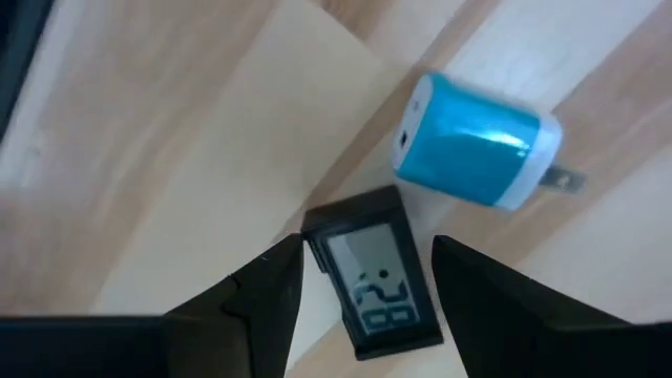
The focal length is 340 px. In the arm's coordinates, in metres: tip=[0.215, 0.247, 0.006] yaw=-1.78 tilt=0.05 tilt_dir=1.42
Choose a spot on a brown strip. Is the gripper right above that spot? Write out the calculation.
Brown strip: at (614, 114)
Where the gripper would land: (369, 249)
Gap right in the picture ≈ 0.073 m
Gap up in the picture ≈ 0.042 m
Picture right, in the arm's axes = (cos(yaw), sin(yaw)) = (cos(-1.78), sin(-1.78)) = (-0.208, -0.978)
Picture up, in the arm's axes = (-sin(yaw), cos(yaw)) = (0.978, -0.208)
Move = gap right × picture right + gap up × picture up = 0.073 × (-0.208, -0.978) + 0.042 × (0.978, -0.208) = (0.026, -0.080) m
Target = tip + move = (0.215, 0.247) + (0.026, -0.080) = (0.241, 0.167) m
Distance to move = √(0.026² + (-0.080)²) = 0.084 m
Lined up (within 0.02 m)? 0.084 ≥ 0.02, so no
